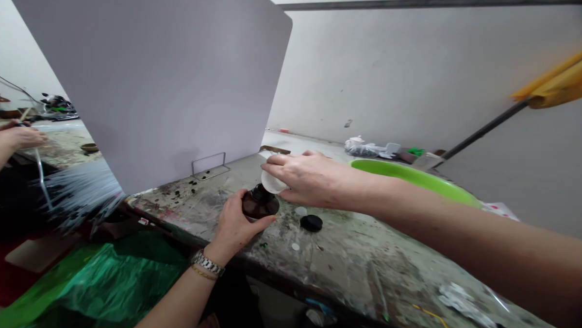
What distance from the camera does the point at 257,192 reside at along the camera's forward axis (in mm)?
269

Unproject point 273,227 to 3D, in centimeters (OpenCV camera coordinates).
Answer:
(-4.5, 21.3, 38.3)

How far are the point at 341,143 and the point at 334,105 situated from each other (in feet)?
1.204

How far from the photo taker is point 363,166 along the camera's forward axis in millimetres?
647

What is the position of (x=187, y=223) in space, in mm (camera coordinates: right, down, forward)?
(-242, 189, 303)

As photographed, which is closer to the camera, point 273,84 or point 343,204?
point 343,204

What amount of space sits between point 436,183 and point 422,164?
1.769 ft

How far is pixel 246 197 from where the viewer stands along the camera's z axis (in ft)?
0.934

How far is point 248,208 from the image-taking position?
0.275 meters

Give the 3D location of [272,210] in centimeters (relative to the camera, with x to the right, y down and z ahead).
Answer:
(-3.7, 11.8, 29.6)

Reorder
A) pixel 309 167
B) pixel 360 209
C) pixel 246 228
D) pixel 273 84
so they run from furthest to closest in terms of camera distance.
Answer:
pixel 273 84
pixel 246 228
pixel 309 167
pixel 360 209

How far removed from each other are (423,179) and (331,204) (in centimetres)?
61.3

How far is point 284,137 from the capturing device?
4.024 feet

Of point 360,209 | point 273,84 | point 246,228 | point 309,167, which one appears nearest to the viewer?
point 360,209

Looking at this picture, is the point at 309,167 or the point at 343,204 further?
the point at 309,167

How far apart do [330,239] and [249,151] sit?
0.492 m

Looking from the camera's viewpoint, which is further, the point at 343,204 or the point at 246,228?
the point at 246,228

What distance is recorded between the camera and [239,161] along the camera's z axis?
64.1 centimetres

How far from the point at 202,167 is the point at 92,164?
36.0 cm

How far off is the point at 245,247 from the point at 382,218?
287 millimetres

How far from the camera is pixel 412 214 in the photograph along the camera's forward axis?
0.517ft

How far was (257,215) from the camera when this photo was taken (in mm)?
285

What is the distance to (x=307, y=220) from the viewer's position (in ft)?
1.390
